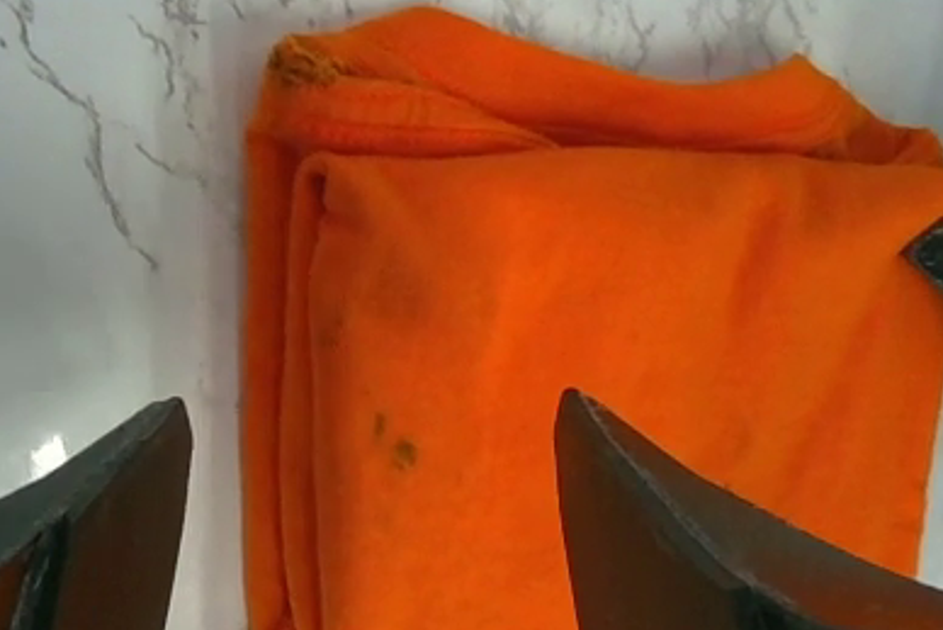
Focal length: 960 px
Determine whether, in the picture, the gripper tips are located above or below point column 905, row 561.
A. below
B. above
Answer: B.
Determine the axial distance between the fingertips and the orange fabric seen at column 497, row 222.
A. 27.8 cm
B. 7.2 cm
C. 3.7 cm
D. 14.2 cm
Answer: C.
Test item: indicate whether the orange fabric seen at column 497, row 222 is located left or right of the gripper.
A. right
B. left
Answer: A.
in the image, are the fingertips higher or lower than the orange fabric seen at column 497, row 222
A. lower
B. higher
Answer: A.
